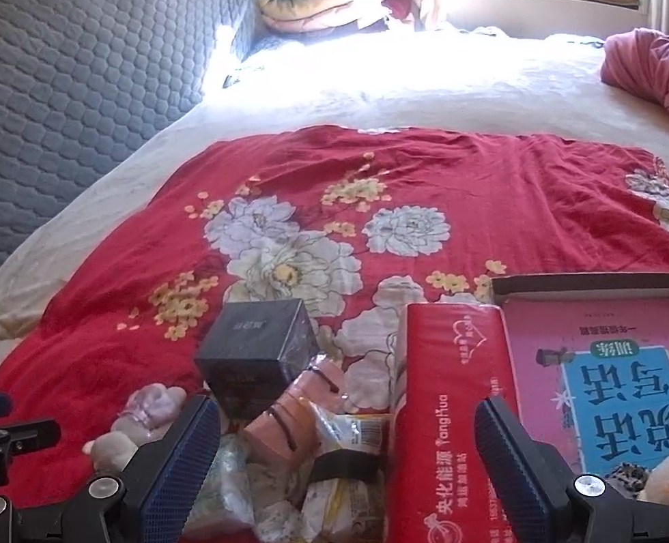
Question: which one closer to camera, the spot at pixel (177,509) or the headboard near (17,82)?
Answer: The spot at pixel (177,509) is in front.

Question: Tell me the distance from the camera to the spot at pixel (390,50).
Answer: Somewhere near 53.3 inches.

Question: Has the spot at pixel (433,112) got more than 10 inches of space between it and the camera? Answer yes or no.
Answer: yes

